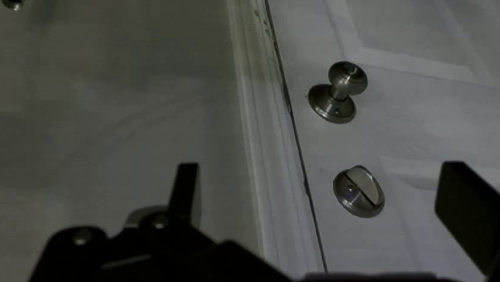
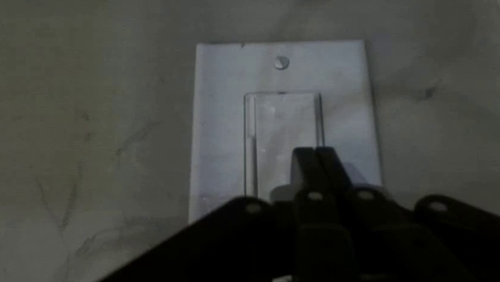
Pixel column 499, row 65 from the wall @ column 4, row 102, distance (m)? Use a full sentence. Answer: The straight-line distance between pixel column 499, row 65 and the wall @ column 4, row 102 is 0.233 m.
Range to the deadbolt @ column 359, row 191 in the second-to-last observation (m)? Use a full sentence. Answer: The distance from the camera to the deadbolt @ column 359, row 191 in the second-to-last observation comes out to 0.507 m.
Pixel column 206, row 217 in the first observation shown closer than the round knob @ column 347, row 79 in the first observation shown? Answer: Yes
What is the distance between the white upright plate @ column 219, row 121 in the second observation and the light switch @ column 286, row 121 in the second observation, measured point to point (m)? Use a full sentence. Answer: The white upright plate @ column 219, row 121 in the second observation and the light switch @ column 286, row 121 in the second observation sit about 0.030 m from each other.
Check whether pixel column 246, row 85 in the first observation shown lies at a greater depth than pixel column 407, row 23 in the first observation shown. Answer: No
